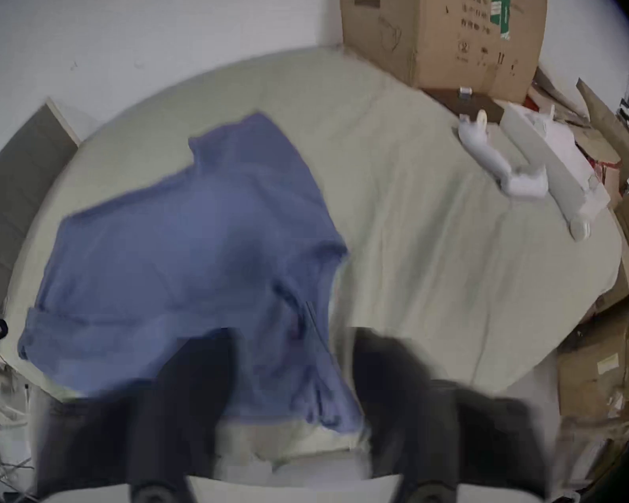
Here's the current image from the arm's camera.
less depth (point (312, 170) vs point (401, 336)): point (401, 336)
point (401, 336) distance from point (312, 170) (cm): 24.8
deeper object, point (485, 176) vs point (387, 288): point (485, 176)
